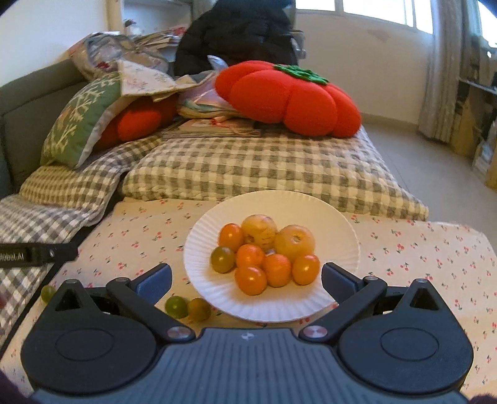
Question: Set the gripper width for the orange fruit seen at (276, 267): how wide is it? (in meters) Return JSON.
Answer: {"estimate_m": 0.029}

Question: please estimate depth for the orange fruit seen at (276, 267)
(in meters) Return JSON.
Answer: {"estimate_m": 0.241}

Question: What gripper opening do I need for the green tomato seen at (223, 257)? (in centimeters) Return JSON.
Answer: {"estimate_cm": 2.9}

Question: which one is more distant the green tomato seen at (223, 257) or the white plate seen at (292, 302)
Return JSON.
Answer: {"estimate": "green tomato"}

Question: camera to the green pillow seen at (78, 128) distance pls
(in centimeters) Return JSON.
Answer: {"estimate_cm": 41.8}

